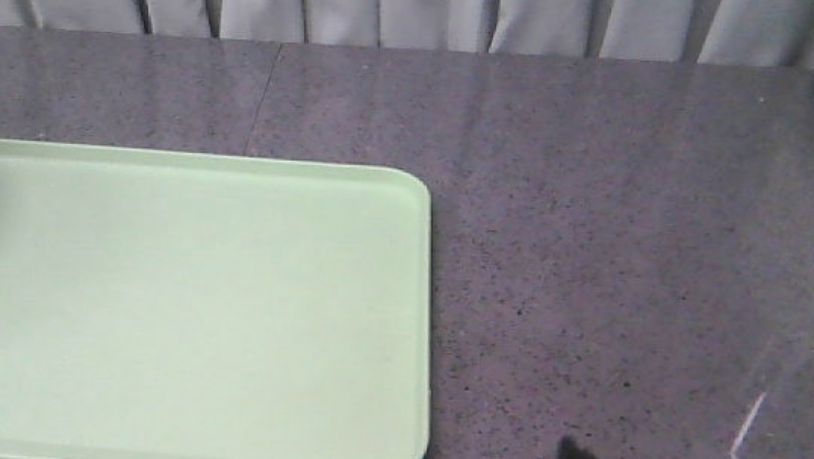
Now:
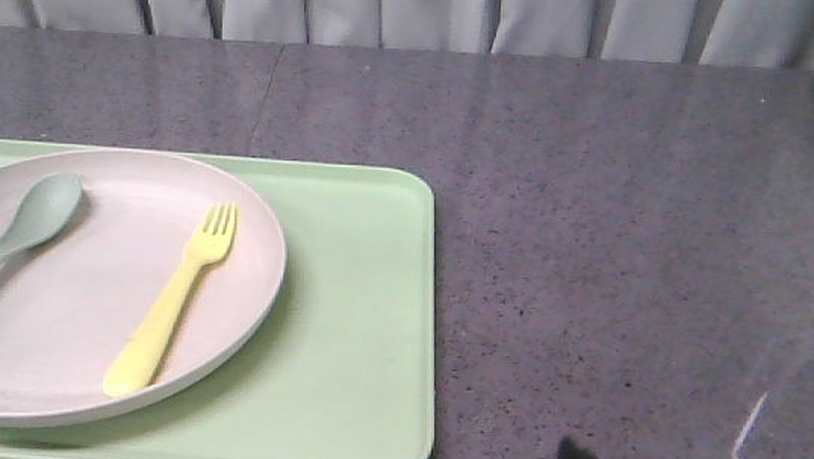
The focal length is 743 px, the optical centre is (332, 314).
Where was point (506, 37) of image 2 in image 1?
[504, 36]
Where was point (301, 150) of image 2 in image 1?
[299, 150]
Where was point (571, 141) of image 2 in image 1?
[569, 140]
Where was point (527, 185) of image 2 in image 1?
[525, 184]
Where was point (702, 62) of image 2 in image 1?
[701, 61]
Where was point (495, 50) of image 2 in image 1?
[493, 49]
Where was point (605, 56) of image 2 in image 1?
[604, 55]
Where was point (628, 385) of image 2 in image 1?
[627, 385]
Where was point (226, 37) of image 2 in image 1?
[224, 36]
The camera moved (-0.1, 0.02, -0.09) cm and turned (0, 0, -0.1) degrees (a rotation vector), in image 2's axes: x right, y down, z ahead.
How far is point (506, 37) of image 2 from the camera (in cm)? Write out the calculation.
Same point in image 1: (504, 36)
Lens distortion: small
Corrected for the turn = (504, 36) rotated by (0, 0, 0.1) degrees = (504, 36)
Parallax in x = 504 − 506 = -2 px, too small to triangulate
Depth ≈ 66.8 cm
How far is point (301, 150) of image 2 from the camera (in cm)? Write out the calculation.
Same point in image 1: (299, 150)
Lens distortion: small
Corrected for the turn = (299, 150) rotated by (0, 0, 0.1) degrees = (299, 150)
Parallax in x = 299 − 301 = -2 px, too small to triangulate
Depth ≈ 54.9 cm
